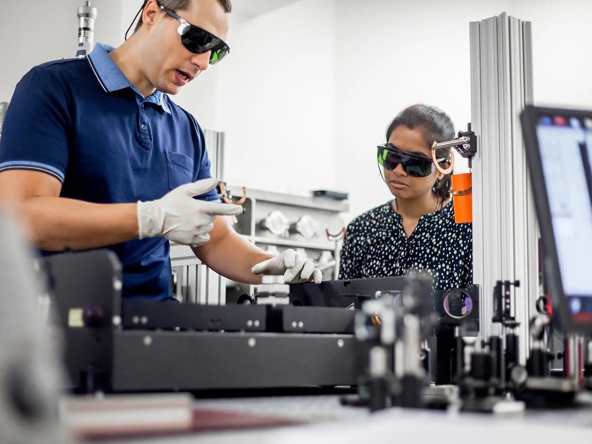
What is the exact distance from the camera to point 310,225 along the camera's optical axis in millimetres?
4644

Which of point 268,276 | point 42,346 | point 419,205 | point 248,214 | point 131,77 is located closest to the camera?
point 42,346

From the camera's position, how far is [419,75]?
18.7 ft

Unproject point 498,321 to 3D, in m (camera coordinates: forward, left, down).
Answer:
(1.13, -0.33, 0.16)

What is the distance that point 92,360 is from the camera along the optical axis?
3.16 feet

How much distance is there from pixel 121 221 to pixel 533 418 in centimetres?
93

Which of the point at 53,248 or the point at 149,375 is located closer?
the point at 149,375

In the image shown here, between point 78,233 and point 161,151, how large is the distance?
46 centimetres

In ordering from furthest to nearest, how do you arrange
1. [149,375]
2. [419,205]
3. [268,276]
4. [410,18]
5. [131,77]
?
1. [410,18]
2. [419,205]
3. [131,77]
4. [268,276]
5. [149,375]

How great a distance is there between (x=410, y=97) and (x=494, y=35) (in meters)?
4.30

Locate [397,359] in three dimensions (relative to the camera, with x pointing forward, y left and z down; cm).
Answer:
(84, -12, 17)

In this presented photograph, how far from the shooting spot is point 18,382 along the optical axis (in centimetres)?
56

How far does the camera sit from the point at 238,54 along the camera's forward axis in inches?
204

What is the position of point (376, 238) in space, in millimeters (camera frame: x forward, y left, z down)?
(2960, -344, 69)

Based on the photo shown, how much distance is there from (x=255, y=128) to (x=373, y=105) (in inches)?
46.0

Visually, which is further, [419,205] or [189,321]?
[419,205]

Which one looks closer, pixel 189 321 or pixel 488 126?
pixel 189 321

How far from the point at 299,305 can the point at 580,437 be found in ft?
2.85

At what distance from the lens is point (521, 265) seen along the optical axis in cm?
140

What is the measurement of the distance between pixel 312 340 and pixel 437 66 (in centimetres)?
488

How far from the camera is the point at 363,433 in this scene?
66cm

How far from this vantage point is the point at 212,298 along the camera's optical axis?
357 cm

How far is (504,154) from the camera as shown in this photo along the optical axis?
4.80ft
